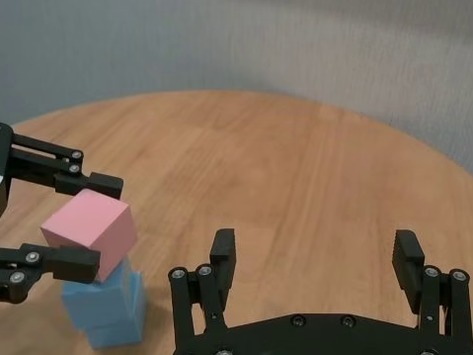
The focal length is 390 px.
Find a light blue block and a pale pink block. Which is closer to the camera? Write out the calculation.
Light blue block: at (125, 332), depth ~ 23.3 cm
Pale pink block: at (95, 221), depth ~ 19.5 cm
Compare the depths: 19.5 < 23.3
Answer: pale pink block
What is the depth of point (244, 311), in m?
0.262
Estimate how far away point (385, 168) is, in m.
0.407
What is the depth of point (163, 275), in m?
0.284
